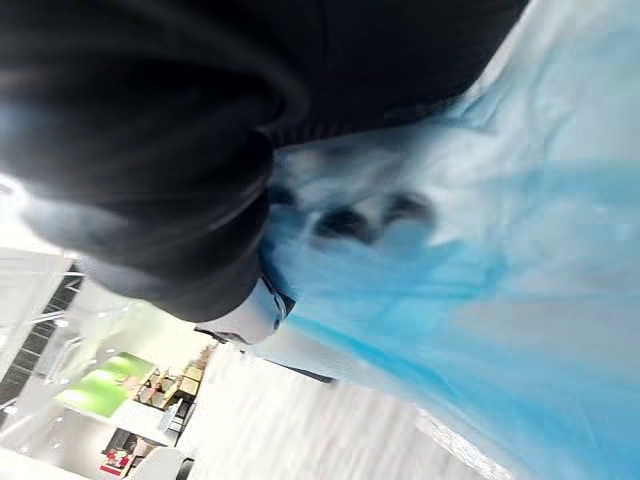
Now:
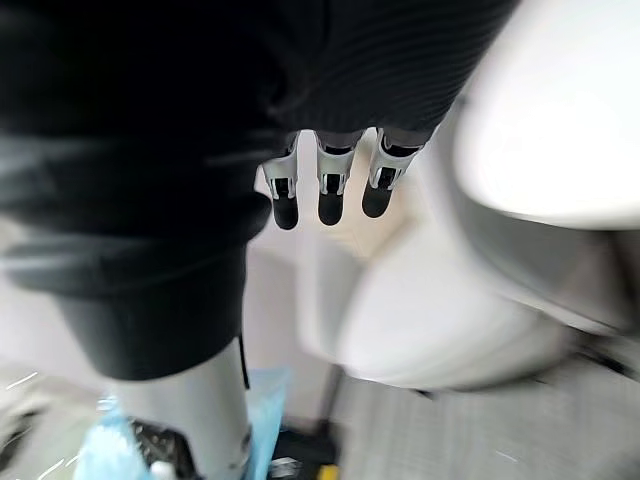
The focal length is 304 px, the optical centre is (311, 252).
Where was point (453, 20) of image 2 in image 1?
on the gripper
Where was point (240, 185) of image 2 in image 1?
on the gripper
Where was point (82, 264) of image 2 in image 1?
moved
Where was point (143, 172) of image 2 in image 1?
on the gripper
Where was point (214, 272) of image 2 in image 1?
on the gripper
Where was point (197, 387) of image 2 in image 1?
moved
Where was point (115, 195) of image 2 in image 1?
on the gripper
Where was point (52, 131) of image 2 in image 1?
on the gripper
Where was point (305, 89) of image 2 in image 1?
on the gripper
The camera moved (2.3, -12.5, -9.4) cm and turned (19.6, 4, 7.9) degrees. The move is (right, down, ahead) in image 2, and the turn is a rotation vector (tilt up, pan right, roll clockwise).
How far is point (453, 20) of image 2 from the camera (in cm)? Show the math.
Same point in image 1: it moves with the camera, so can't triangulate
Estimated depth ≈ 4.2 cm
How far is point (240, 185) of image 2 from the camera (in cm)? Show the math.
Same point in image 1: it moves with the camera, so can't triangulate
Estimated depth ≈ 5.1 cm
